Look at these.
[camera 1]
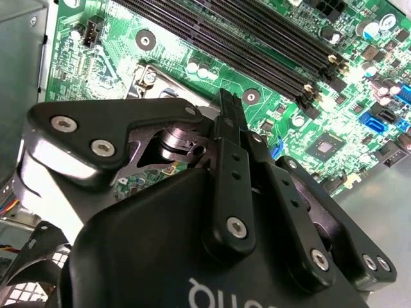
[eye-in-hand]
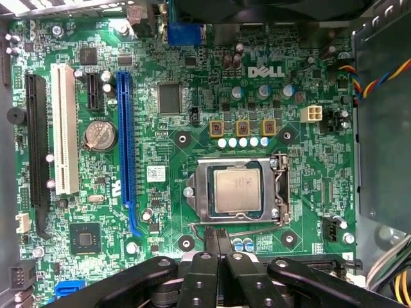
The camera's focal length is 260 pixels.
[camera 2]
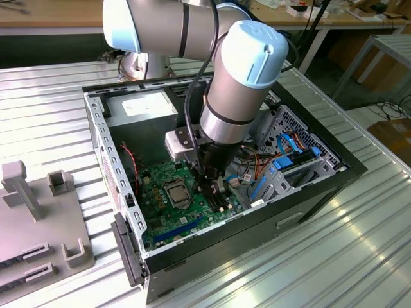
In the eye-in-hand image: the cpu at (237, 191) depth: 17.8 centimetres
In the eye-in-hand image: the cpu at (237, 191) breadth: 3.2 centimetres
